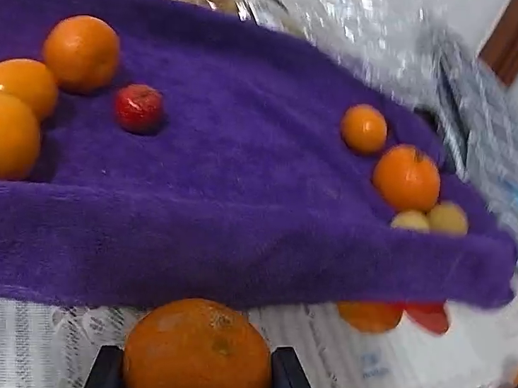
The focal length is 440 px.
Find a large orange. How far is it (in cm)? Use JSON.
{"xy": [197, 372], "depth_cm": 10.4}
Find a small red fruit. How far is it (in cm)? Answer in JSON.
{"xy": [138, 107], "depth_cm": 19.3}
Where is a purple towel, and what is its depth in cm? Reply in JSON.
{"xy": [169, 224], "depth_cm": 13.1}
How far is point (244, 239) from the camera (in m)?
0.14
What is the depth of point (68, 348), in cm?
12.9
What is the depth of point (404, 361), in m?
0.18
